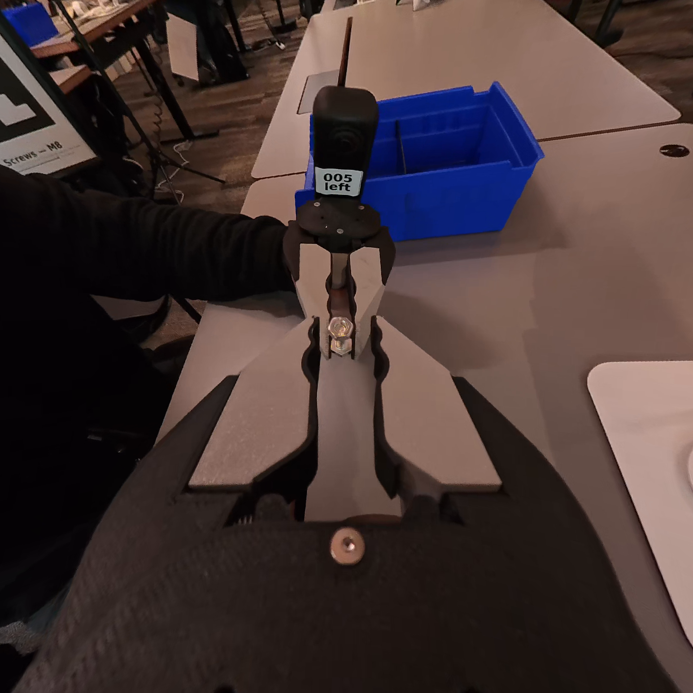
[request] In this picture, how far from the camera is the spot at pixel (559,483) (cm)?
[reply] 6cm
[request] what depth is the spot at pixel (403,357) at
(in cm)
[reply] 10cm
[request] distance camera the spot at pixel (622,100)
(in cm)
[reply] 53cm
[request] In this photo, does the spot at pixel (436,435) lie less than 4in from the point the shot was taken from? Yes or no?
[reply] yes
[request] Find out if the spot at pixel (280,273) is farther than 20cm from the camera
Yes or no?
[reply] yes
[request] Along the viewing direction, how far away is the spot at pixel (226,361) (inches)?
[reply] 14in
